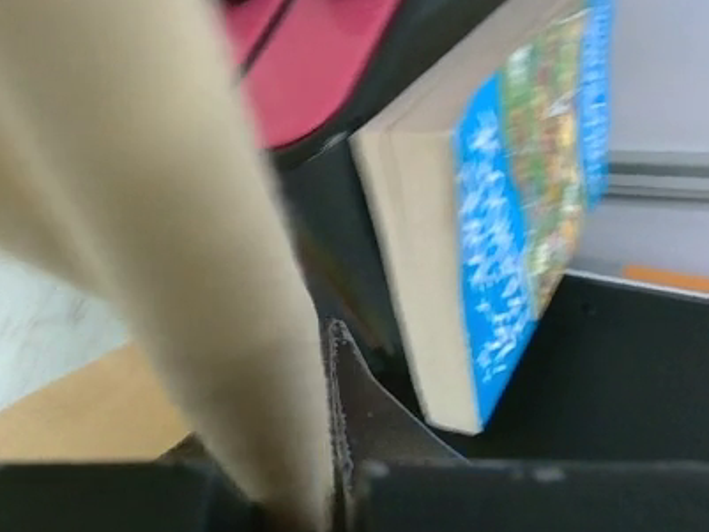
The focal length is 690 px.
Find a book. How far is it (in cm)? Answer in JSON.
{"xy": [485, 163], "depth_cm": 24.1}
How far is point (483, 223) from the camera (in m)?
0.247
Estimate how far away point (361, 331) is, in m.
0.338
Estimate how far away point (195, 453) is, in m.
0.077
